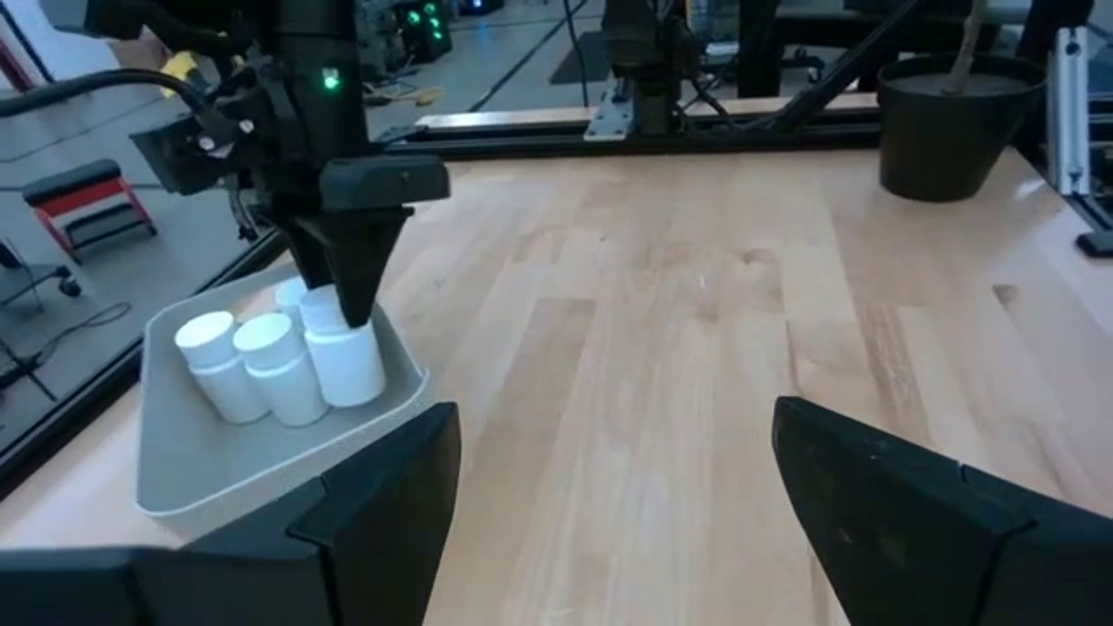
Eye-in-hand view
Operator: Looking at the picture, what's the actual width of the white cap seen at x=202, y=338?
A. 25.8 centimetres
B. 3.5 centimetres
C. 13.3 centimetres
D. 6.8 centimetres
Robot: B.
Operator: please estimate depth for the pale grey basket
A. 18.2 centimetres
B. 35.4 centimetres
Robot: B.
